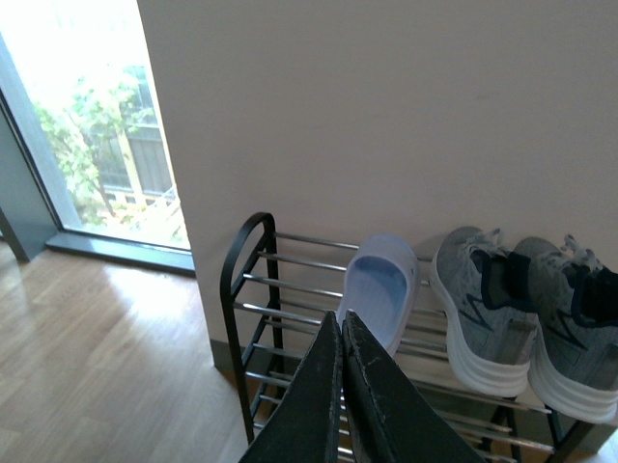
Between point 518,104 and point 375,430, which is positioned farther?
point 518,104

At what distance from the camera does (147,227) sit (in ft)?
4.92

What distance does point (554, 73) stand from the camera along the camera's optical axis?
1.539 ft

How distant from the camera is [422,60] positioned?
1.627 ft

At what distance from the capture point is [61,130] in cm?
133.6

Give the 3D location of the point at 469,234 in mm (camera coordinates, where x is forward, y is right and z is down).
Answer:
(549, 230, -2)

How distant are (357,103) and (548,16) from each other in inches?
9.55

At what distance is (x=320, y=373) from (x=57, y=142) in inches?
63.91

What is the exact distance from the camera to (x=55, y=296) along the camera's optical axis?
132.8cm

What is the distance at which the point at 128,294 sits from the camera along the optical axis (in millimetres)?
1340

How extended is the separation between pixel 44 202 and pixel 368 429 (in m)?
1.77

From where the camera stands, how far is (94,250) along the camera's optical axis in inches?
59.12

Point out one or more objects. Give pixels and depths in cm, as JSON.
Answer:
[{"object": "grey sneakers", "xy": [526, 309], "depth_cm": 35.9}]

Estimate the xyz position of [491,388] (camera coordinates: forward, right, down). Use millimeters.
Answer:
(403, 192, 161)

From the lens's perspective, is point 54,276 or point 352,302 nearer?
point 352,302

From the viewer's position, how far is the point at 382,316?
1.596 feet

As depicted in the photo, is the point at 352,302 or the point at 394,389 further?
the point at 352,302

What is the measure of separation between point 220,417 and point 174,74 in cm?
79.8
